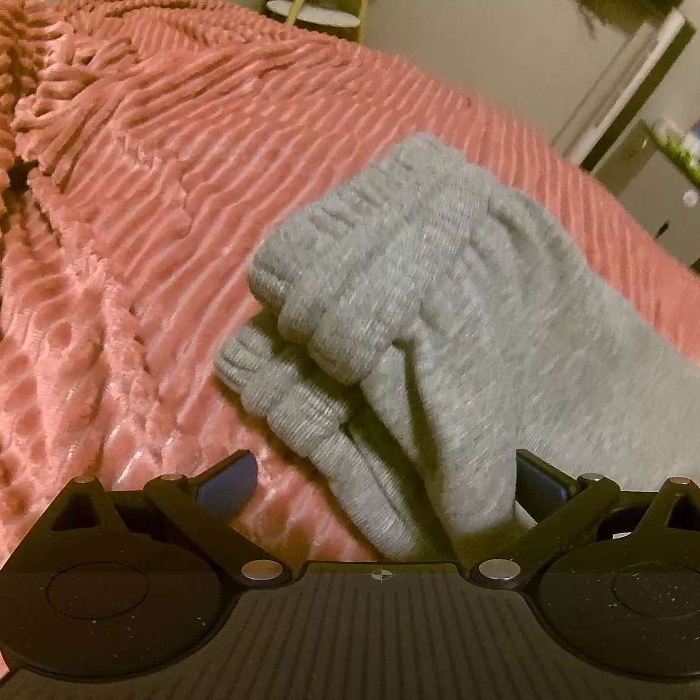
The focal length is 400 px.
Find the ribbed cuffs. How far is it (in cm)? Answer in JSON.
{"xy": [357, 280], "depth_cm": 11.7}
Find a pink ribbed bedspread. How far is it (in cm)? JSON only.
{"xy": [217, 161], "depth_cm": 20.4}
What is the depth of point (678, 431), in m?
0.206
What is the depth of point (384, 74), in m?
0.328
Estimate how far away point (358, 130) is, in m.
0.262
